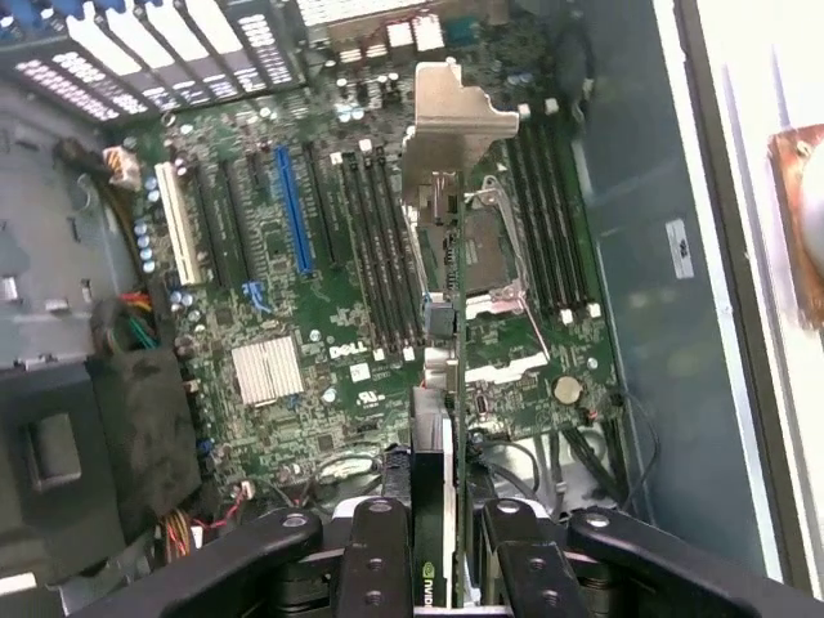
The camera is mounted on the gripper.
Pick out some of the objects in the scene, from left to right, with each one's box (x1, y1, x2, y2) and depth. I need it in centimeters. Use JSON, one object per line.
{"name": "green motherboard", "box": [124, 22, 619, 485], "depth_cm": 36.7}
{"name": "black RAM slot", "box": [192, 165, 232, 287], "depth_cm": 36.4}
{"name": "black RAM slot", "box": [218, 160, 263, 282], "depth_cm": 36.6}
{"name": "silver heatsink", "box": [232, 336, 304, 406], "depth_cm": 36.1}
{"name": "blue expansion slot", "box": [273, 145, 314, 274], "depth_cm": 35.8}
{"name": "black RAM slot", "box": [303, 143, 340, 268], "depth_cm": 36.3}
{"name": "black RAM slot", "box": [337, 161, 389, 348], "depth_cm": 36.7}
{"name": "black RAM slot", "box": [345, 154, 403, 351], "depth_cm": 36.6}
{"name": "black RAM slot", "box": [364, 157, 417, 342], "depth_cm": 36.7}
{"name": "black RAM slot", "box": [376, 147, 424, 345], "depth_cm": 36.7}
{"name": "black RAM slot", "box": [506, 139, 557, 310], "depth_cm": 36.9}
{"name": "black RAM slot", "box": [519, 126, 572, 309], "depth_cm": 36.8}
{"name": "black RAM slot", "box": [523, 121, 585, 306], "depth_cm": 36.6}
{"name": "black RAM slot", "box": [542, 117, 592, 304], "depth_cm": 36.7}
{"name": "copper heatsink", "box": [770, 125, 824, 327], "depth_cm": 39.0}

